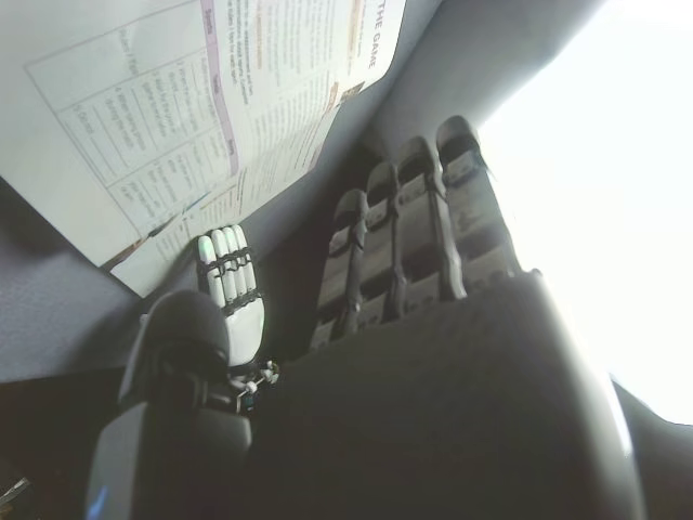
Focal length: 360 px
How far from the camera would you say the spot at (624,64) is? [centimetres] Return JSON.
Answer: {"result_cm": 38.1}
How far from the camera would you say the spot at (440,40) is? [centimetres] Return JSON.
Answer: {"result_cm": 47.6}
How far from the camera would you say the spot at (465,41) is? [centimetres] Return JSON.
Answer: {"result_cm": 45.9}
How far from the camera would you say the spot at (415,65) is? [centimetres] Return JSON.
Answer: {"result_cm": 52.4}
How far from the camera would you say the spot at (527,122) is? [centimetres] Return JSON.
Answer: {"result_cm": 48.1}
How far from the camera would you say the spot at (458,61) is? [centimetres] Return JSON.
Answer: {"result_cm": 48.2}
